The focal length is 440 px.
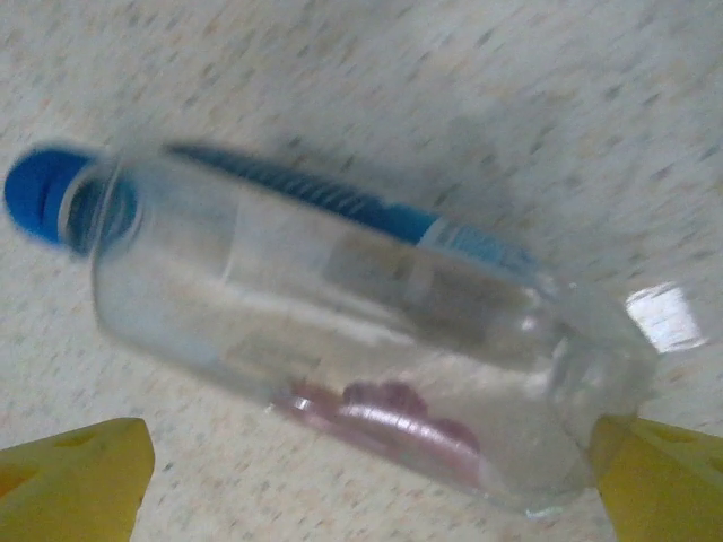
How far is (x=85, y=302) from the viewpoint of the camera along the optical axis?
18.0 cm

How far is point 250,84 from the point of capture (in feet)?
0.438

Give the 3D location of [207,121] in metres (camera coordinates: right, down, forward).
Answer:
(-0.050, -0.049, 0.141)

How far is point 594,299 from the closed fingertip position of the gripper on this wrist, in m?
0.075

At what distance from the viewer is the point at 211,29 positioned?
132 mm

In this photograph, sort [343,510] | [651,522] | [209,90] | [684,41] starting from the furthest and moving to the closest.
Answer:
[343,510]
[209,90]
[684,41]
[651,522]

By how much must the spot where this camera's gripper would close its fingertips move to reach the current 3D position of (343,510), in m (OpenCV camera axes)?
(-0.009, 0.058, 0.079)

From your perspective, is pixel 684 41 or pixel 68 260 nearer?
pixel 684 41

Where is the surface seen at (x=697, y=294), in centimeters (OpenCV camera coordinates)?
(8.8, 0.5, 11.6)

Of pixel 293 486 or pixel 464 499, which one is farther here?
pixel 293 486

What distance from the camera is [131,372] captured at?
18.3 centimetres

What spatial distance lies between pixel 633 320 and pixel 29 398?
0.252 m

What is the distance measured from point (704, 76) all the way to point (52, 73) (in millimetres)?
196

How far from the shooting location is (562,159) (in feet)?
0.380

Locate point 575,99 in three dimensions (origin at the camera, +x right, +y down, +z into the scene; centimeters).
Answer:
(5.4, -4.5, 11.1)

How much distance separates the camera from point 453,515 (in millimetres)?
158

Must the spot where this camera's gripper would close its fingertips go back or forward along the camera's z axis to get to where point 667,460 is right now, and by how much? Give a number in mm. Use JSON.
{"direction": "back", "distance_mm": 22}

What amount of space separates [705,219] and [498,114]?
5.8cm

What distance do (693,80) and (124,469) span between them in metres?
0.150

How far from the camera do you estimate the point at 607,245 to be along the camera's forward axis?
11.9cm

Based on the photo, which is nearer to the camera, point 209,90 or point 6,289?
point 209,90

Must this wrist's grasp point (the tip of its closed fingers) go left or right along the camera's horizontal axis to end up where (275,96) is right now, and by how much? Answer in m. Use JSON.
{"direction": "left", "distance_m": 0.028}

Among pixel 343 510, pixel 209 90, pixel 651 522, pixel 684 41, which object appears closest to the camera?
pixel 651 522

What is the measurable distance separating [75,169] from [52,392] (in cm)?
13.7

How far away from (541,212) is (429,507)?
0.366 ft

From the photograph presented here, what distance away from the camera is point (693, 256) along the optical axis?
11.4 centimetres

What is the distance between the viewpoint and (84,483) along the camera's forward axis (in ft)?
0.236
